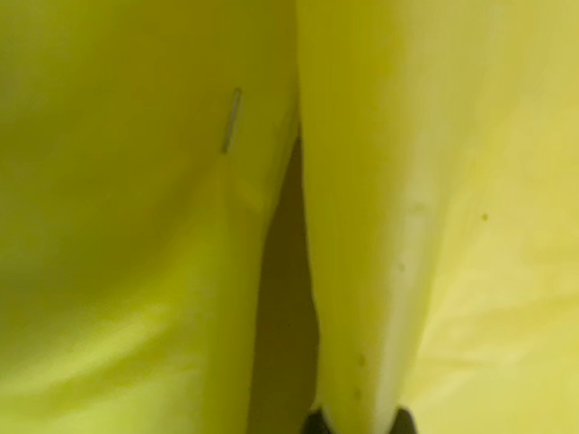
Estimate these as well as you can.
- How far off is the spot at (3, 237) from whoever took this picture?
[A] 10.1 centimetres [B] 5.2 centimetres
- [A] 10.1 centimetres
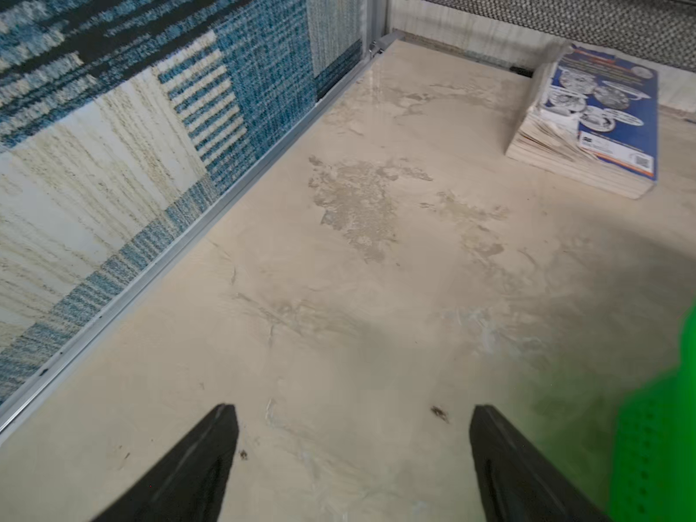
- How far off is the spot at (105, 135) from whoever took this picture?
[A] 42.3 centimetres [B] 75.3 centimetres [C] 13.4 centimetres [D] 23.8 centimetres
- [D] 23.8 centimetres
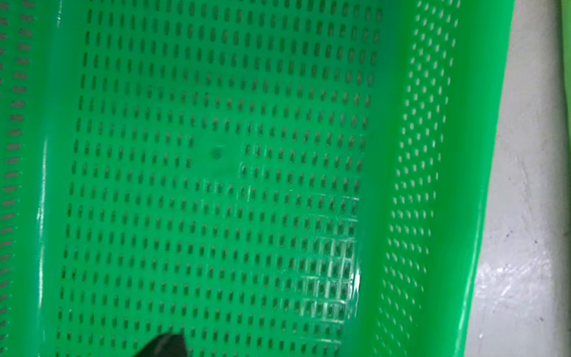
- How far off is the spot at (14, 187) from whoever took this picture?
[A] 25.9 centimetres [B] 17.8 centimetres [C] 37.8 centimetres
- [A] 25.9 centimetres
